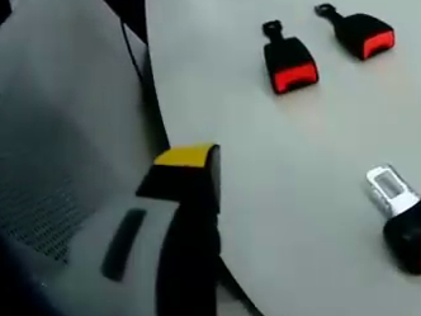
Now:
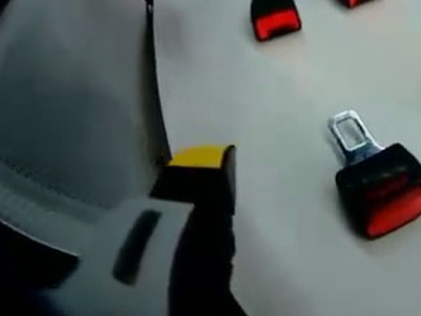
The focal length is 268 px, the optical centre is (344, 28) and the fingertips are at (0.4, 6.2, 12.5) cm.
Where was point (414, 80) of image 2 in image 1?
out of view
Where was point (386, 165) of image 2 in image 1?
out of view
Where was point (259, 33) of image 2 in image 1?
[277, 86]
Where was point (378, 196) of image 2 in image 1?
out of view
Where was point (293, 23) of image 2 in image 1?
[311, 76]
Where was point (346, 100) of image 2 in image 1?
[378, 154]
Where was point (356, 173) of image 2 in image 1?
[407, 220]
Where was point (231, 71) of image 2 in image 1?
[252, 126]
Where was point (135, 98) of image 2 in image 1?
[140, 164]
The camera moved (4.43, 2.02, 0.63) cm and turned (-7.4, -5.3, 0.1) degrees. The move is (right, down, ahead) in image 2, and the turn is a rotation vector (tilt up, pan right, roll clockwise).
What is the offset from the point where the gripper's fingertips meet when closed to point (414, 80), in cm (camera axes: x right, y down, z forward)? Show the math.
Same point in image 1: out of view, so can't triangulate
Depth ≈ 21.6 cm
Right of the camera ≈ 5.8 cm
Down from the camera ≈ 4.3 cm
Offset = (right, down, depth) − fingertips = (5.8, 4.3, 21.6) − (0.4, 6.2, 12.5) = (5.4, -1.9, 9.1) cm
Between the fingers? no
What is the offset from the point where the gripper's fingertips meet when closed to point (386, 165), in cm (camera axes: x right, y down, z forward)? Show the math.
Same point in image 1: out of view, so can't triangulate
Depth ≈ 13.2 cm
Right of the camera ≈ 2.3 cm
Down from the camera ≈ 7.5 cm
Offset = (right, down, depth) − fingertips = (2.3, 7.5, 13.2) − (0.4, 6.2, 12.5) = (1.9, 1.3, 0.7) cm
Between the fingers? maybe
